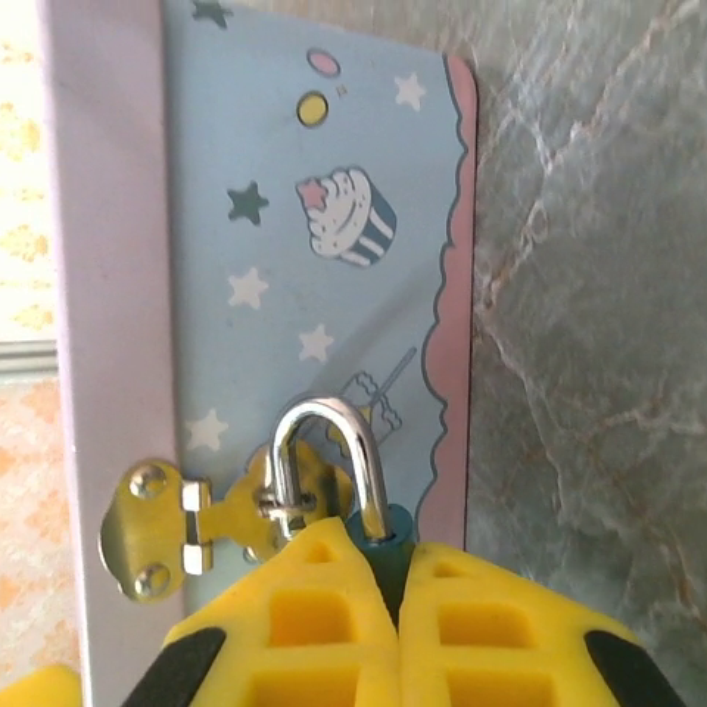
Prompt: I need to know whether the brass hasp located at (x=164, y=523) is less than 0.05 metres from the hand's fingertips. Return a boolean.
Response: True

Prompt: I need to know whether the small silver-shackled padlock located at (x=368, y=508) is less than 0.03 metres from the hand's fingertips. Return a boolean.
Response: True

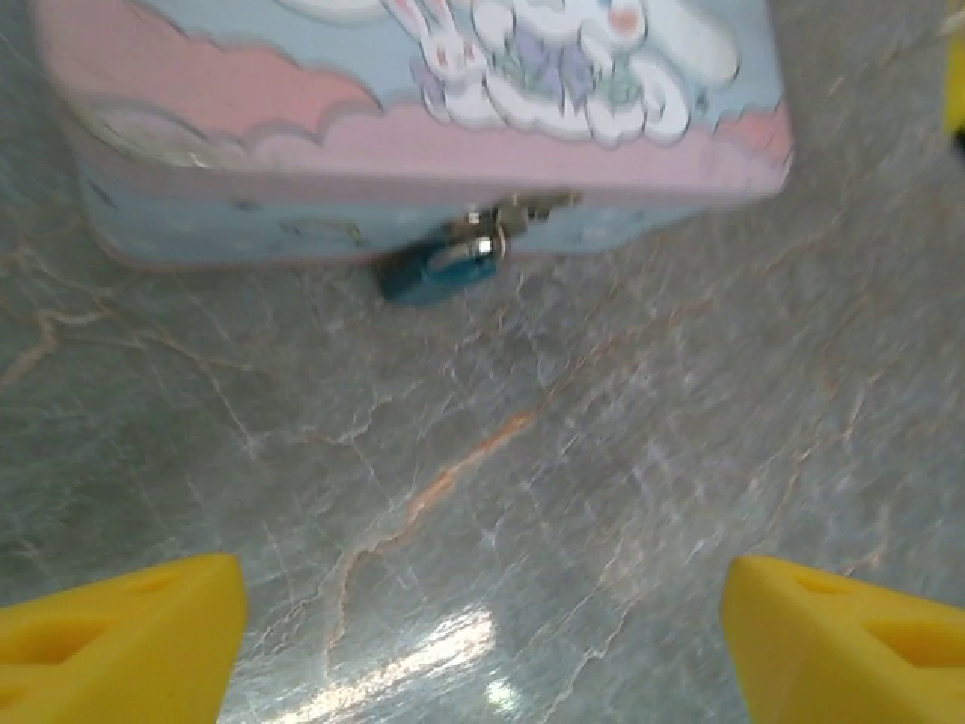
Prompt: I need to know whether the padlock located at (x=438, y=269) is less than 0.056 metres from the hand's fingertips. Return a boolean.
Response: False

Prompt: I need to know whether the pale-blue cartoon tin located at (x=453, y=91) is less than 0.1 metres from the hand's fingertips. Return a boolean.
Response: True

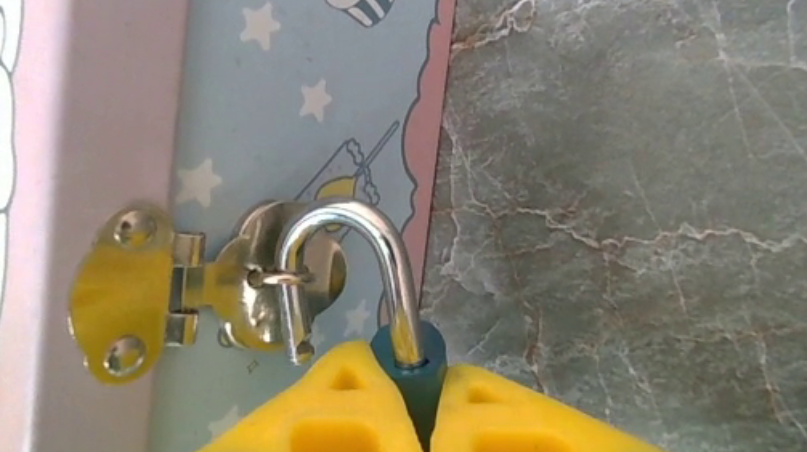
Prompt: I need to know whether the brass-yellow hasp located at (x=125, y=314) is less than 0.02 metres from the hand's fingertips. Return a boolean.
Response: False

